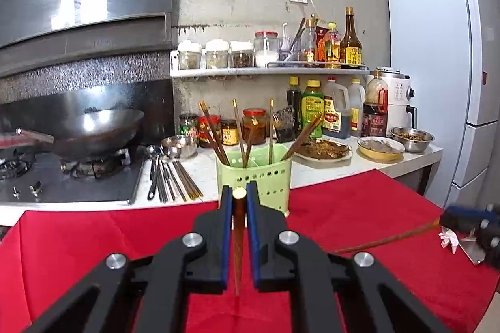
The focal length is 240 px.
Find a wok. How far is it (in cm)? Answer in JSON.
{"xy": [93, 135], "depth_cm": 52.7}
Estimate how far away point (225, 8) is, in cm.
84.3
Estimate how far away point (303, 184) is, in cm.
61.3
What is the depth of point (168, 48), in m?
0.801
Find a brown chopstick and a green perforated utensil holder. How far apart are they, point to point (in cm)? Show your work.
Brown chopstick: pixel (296, 143), depth ≈ 42.0 cm
Green perforated utensil holder: pixel (272, 178), depth ≈ 44.3 cm
Difference across the image ≈ 7.7 cm
Depth difference = 44.3 - 42.0 = 2.3 cm
Total distance = √(difference across the image² + depth difference²) = √(7.7² + 2.3²) = 8.0 cm
